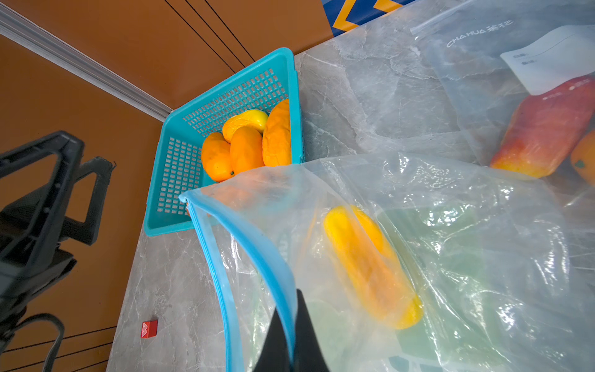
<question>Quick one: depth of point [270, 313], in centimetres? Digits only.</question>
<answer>26</answer>
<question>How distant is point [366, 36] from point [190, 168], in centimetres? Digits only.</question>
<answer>47</answer>
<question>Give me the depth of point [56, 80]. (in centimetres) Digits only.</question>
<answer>52</answer>
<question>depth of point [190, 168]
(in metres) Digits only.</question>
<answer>0.51</answer>
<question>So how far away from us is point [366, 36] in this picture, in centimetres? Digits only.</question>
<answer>40</answer>
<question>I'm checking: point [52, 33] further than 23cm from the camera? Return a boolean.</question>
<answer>true</answer>
